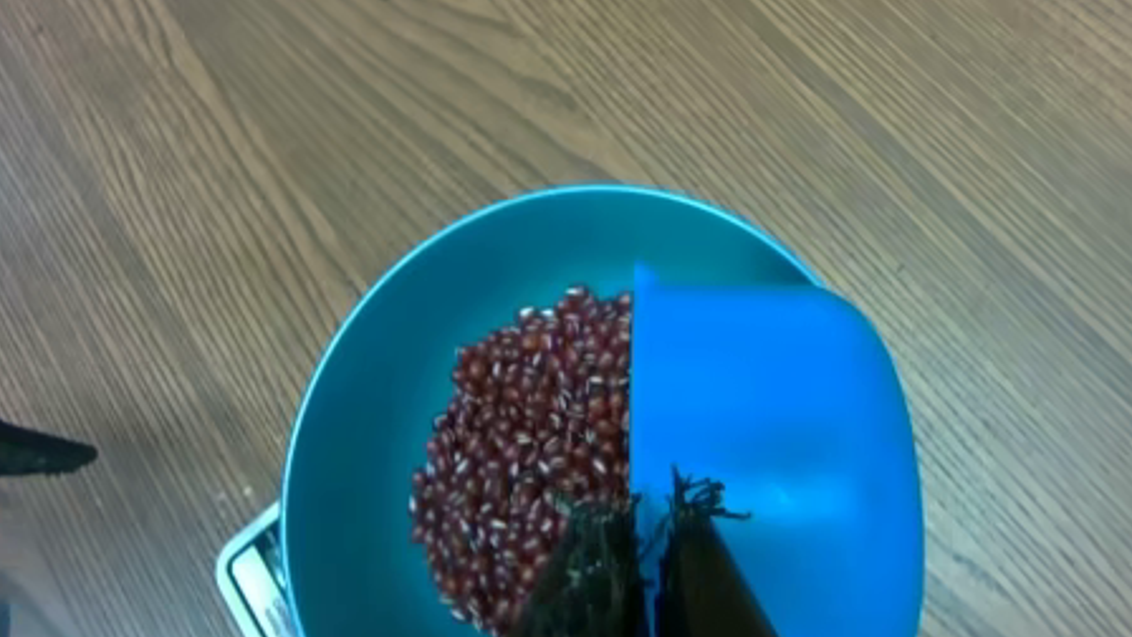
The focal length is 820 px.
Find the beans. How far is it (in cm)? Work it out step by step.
Pixel: (514, 458)
Edges: (469, 620), (590, 292)
Apparent span = sqrt((590 - 469)^2 + (620 - 292)^2) = 350 px
Actual span ≈ 11.0 cm
Depth = focal length * actual span / apparent span = 820 * 11.0 / 350 = 25.8 cm
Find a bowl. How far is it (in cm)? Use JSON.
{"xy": [342, 479], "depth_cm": 24.1}
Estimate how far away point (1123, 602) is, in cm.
29.0
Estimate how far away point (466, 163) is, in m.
0.36
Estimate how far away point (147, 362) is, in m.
0.34
